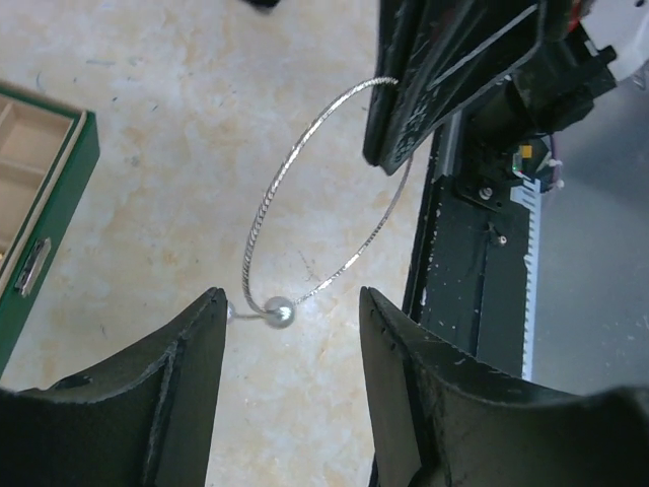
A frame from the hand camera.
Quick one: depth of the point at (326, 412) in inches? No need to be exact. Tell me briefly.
Seen from the camera, the point at (326, 412) lies at a depth of 14 inches.
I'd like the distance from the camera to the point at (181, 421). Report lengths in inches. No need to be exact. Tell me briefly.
The point at (181, 421) lies at roughly 3 inches from the camera.
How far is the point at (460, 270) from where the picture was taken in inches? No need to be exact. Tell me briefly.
In this image, the depth of the point at (460, 270) is roughly 17 inches.
